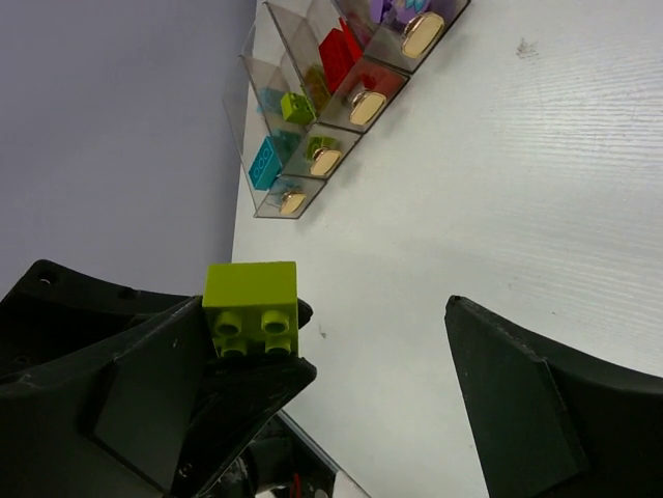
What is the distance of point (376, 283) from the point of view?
42.6 centimetres

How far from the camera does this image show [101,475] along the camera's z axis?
0.260ft

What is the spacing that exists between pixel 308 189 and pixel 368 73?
0.16 m

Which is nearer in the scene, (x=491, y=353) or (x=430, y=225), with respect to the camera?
(x=491, y=353)

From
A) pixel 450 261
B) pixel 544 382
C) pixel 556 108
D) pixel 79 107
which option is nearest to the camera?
pixel 544 382

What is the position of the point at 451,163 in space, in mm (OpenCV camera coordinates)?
(107, -73, 355)

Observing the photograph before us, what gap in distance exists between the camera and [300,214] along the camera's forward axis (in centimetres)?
53.6

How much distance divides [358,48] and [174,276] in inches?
19.51

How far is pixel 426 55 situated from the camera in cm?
37.6

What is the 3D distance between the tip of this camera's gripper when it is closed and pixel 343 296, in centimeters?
32.4

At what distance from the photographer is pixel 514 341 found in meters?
0.10

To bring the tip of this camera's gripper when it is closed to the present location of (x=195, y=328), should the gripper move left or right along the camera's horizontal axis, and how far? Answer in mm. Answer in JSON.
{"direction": "left", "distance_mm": 43}

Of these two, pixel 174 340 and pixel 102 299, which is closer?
pixel 174 340

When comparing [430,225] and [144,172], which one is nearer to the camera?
[430,225]

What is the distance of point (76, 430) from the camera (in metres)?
0.07

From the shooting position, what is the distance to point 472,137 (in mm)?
338

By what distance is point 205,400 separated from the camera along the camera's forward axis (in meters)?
0.15

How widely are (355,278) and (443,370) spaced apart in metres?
0.14

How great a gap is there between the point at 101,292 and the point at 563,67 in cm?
31.9

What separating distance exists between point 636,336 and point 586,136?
131 mm

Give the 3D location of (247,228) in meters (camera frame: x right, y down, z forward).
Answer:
(-0.132, -0.030, 0.670)

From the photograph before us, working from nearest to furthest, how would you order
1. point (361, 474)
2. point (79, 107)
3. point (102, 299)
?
point (102, 299), point (361, 474), point (79, 107)

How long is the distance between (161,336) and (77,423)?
0.117 ft

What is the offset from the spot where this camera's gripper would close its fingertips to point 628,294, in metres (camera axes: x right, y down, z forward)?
(0.185, 0.008, 0.100)

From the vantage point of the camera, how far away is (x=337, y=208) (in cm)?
48.2

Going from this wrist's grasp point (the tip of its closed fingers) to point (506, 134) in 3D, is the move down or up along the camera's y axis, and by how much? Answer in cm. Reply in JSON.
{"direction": "up", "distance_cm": 10.8}

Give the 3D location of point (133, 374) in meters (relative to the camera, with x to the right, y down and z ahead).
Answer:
(-0.044, 0.029, 0.091)
